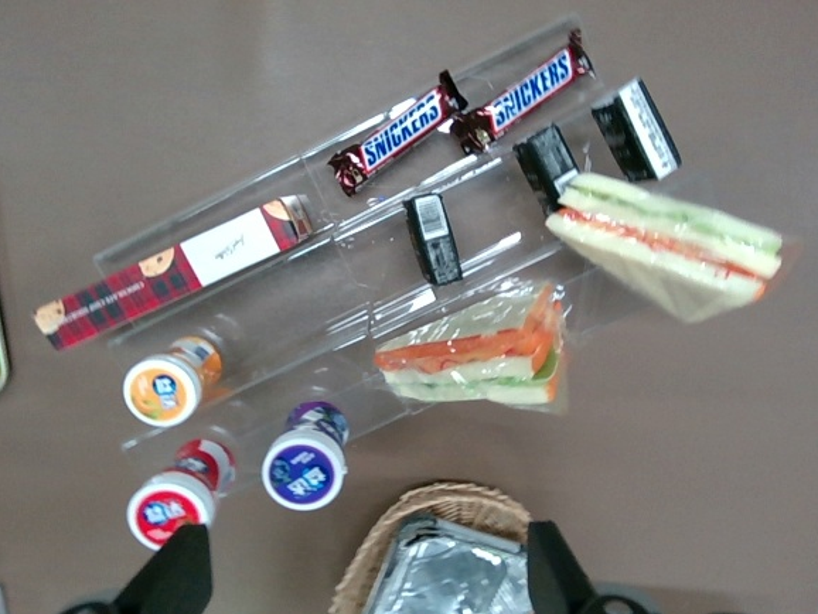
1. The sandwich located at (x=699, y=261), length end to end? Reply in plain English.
Maybe 148 mm.
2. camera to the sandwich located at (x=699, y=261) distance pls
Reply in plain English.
Close to 343 mm.
